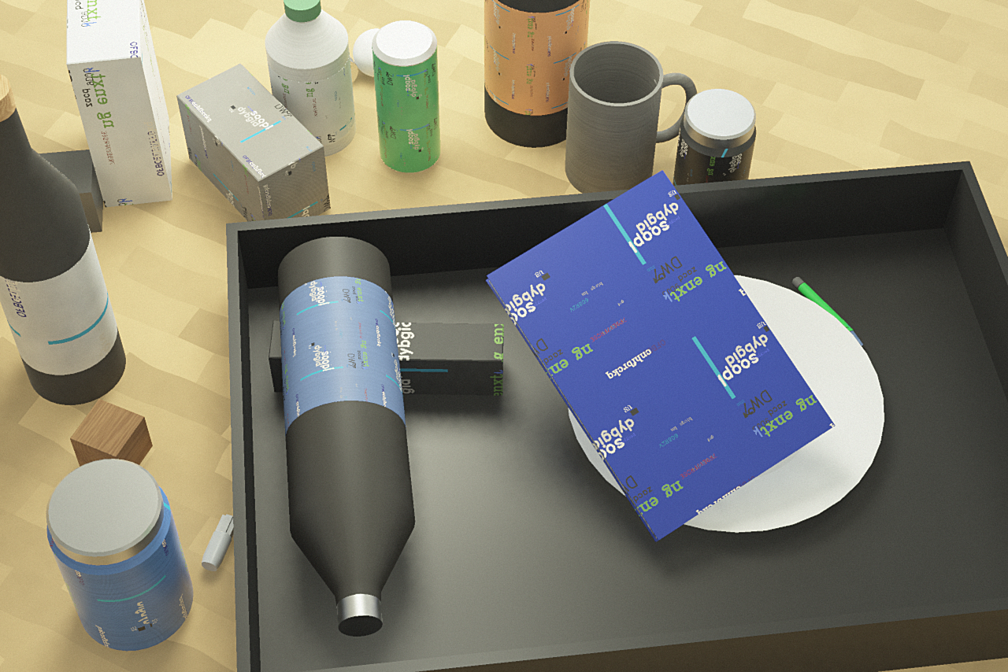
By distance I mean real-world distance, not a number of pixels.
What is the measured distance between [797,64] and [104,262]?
64.6cm

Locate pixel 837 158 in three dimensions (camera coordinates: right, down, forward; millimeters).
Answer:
(291, -155, 1464)

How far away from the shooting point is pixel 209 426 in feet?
4.223

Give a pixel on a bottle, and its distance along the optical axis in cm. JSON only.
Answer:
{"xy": [344, 422], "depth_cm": 118.0}

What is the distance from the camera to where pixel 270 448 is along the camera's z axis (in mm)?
1271

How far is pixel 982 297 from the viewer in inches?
52.60

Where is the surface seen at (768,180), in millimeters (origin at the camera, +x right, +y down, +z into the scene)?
(212, -125, 1345)

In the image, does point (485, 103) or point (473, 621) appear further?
point (485, 103)

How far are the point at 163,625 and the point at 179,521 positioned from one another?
10.2 cm

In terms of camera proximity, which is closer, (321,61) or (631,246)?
(631,246)

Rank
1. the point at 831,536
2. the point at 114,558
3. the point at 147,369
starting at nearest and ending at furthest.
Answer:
the point at 114,558 < the point at 831,536 < the point at 147,369

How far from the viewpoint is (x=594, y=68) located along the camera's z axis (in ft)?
4.606

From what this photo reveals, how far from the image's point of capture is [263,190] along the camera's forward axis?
135.0 centimetres

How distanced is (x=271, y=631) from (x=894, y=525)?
46.0cm

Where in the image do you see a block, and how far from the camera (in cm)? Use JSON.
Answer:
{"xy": [111, 435], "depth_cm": 123.4}

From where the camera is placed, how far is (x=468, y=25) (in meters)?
1.565

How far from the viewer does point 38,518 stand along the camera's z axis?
1.236m

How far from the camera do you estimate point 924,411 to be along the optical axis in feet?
4.252

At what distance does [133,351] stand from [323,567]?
0.290 m
